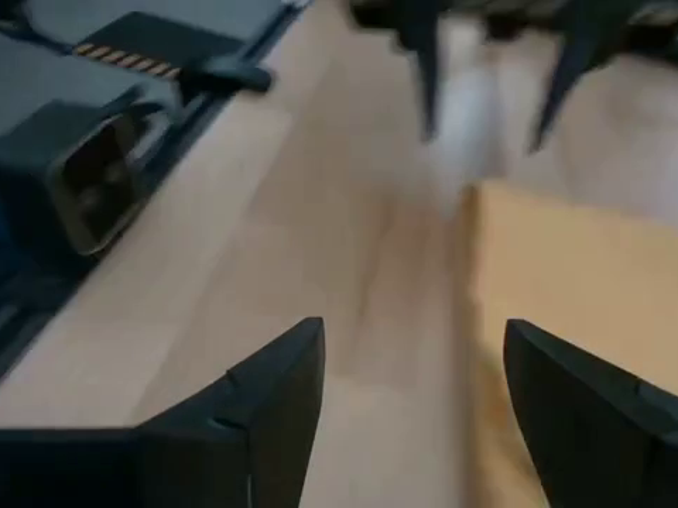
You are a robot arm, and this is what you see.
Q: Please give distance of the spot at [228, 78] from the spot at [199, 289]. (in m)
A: Roughly 0.168 meters in a straight line.
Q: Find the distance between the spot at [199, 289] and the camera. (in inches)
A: About 7.7 inches.
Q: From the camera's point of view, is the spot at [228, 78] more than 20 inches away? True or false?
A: False.
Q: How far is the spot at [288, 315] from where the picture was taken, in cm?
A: About 19.2 centimeters from the camera.
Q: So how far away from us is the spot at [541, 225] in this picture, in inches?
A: It's roughly 9.6 inches from the lens.
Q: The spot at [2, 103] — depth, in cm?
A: It's about 143.3 centimeters away.
